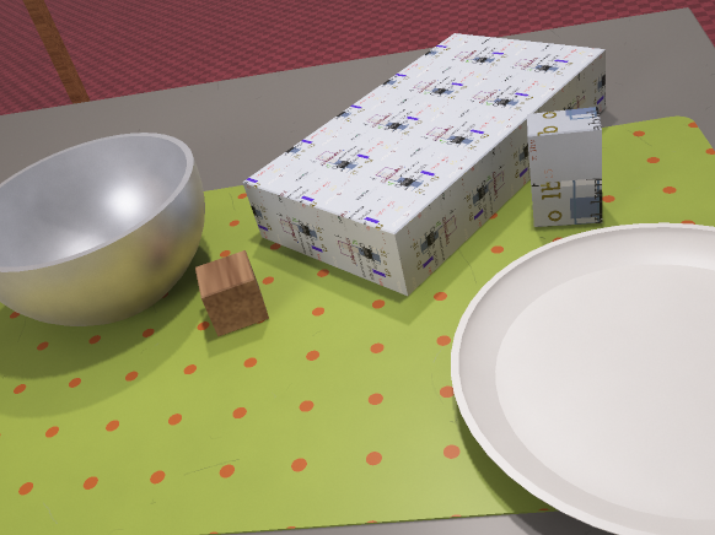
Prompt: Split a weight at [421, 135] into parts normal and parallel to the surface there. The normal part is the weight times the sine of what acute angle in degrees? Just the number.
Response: 90

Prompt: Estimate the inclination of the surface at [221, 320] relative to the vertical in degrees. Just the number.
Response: 0

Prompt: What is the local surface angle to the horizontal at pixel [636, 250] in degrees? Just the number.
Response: 31

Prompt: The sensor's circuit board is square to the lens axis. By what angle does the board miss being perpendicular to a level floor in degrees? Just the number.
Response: 37

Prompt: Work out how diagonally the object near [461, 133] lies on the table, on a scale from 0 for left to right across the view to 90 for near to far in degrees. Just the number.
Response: 49

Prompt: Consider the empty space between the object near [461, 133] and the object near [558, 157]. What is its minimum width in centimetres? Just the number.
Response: 1.6

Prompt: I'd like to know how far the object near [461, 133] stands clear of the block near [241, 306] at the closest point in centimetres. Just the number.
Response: 3.8

